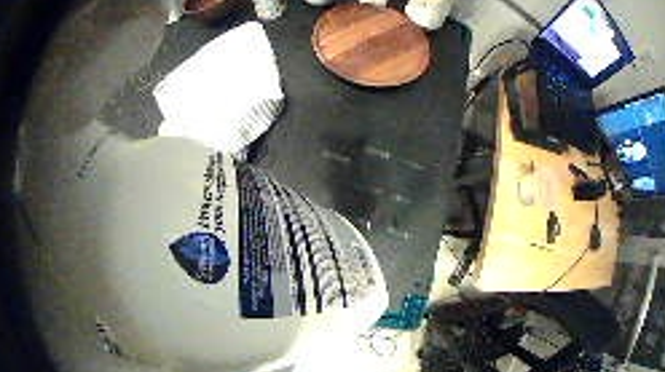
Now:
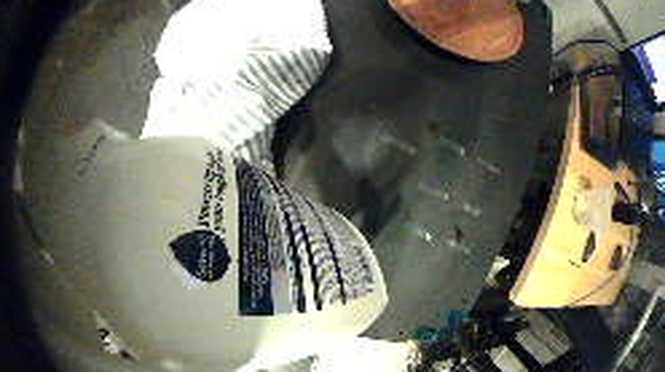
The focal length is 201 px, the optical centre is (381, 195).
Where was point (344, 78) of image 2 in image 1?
[295, 118]
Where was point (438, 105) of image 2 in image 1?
[366, 127]
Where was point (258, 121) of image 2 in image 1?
[237, 148]
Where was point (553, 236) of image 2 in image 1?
[502, 222]
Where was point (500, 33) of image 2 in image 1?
[408, 60]
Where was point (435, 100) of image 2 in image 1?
[363, 123]
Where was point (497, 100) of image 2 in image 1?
[416, 115]
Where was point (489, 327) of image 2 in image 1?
[487, 337]
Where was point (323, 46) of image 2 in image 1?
[277, 96]
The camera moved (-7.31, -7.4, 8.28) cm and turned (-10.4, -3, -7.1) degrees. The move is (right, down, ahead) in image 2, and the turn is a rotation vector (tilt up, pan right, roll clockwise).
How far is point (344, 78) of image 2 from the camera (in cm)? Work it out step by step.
In image 1: (295, 118)
Lens distortion: too large to triangulate
Depth ≈ 24.9 cm
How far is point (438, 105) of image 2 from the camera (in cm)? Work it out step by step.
In image 1: (366, 127)
Lens distortion: too large to triangulate
Depth ≈ 27.7 cm
